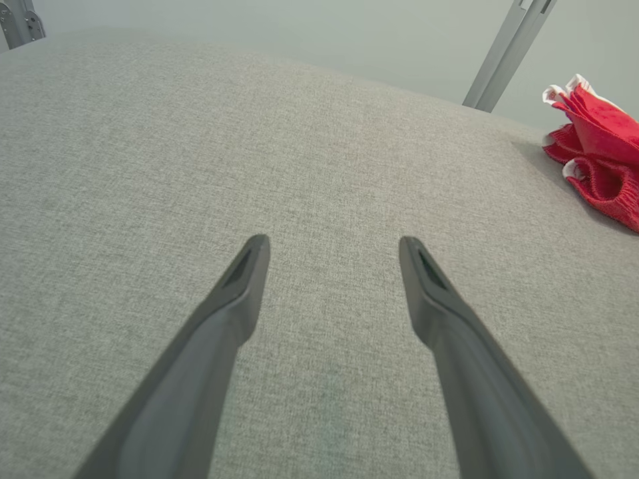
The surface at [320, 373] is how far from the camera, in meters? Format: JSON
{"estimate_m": 0.149}

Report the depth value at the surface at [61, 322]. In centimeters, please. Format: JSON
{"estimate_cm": 14.1}

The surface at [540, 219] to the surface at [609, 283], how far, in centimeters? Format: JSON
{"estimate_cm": 6.2}

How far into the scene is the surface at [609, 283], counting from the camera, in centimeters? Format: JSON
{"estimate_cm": 21.5}

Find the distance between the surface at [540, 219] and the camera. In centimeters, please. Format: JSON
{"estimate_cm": 24.5}

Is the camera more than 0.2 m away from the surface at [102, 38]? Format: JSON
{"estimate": true}

